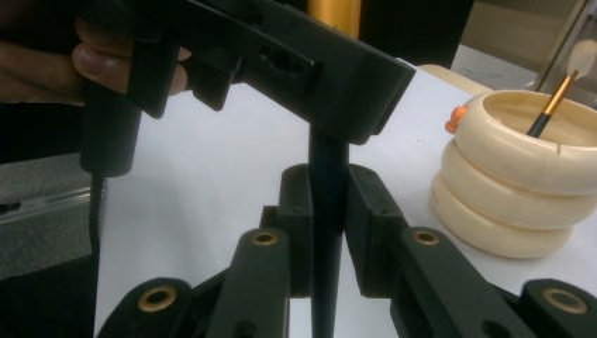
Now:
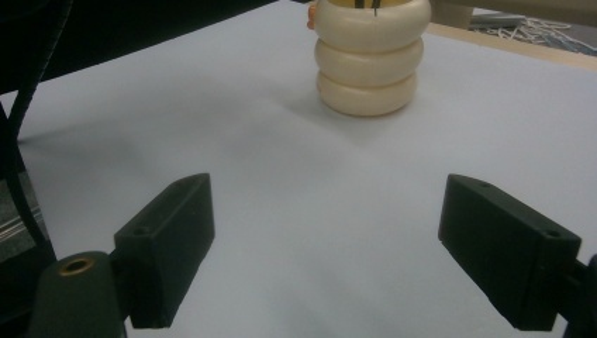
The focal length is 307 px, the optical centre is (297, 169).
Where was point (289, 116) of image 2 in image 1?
hidden
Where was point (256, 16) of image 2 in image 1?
hidden
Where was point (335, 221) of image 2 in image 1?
out of view
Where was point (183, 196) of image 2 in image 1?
on the gripper
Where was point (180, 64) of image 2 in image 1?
[280, 113]
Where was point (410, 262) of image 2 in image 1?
out of view
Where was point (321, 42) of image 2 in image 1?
[458, 151]
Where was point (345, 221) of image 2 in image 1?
out of view
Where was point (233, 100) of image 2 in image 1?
hidden
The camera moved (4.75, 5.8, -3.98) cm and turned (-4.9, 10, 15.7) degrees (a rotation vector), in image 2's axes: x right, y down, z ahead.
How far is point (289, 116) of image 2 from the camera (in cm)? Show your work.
Same point in image 1: hidden, so can't triangulate
Depth by eye ~ 31.7 cm
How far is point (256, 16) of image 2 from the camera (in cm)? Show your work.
Same point in image 1: hidden, so can't triangulate
Depth by eye ~ 55.2 cm
